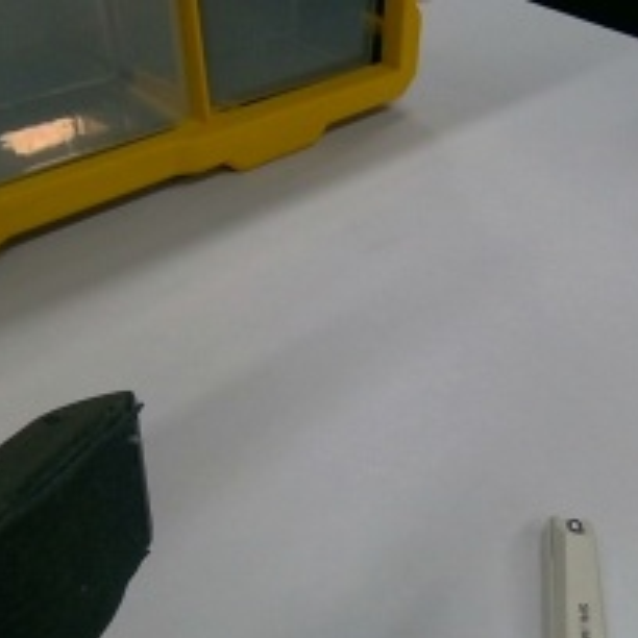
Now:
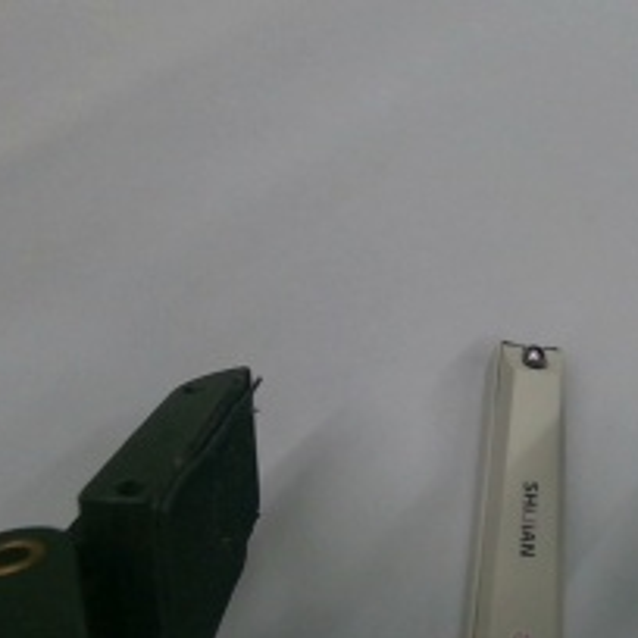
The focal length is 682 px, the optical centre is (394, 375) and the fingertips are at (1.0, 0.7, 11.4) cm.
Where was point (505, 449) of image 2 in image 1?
[561, 590]
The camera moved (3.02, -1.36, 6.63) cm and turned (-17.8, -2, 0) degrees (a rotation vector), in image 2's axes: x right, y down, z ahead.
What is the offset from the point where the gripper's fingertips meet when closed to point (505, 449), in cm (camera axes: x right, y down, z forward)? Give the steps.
Match in image 1: (561, 590)
Lens distortion: small
With the camera's turn undone = (561, 590) rotated by (17.8, 2, 0) degrees = (578, 372)
Shift in y = 372 − 449 = -77 px
Pixels from centre = 372 − 375 = -3 px
Depth = (focal length × move down − pixels from centre × move ahead) / shift = (682 × (-1.36) − (-3) × 6.63) / (-77) = (-927.52 − (-19.89)) / (-77) = -907.63 / (-77) = 11.8 cm
Right of the camera = (x − centre x) × depth / focal length = (505 − 394) × 11.8 / 682 = 1.9 cm
Down from the camera = (y − centre y) × depth / focal length = (449 − 375) × 11.8 / 682 = 1.3 cm
Offset = (right, down, depth) − fingertips = (1.9, 1.3, 11.8) − (1.0, 0.7, 11.4) = (0.9, 0.6, 0.4) cm
Would closing now pinch that exact spot? yes
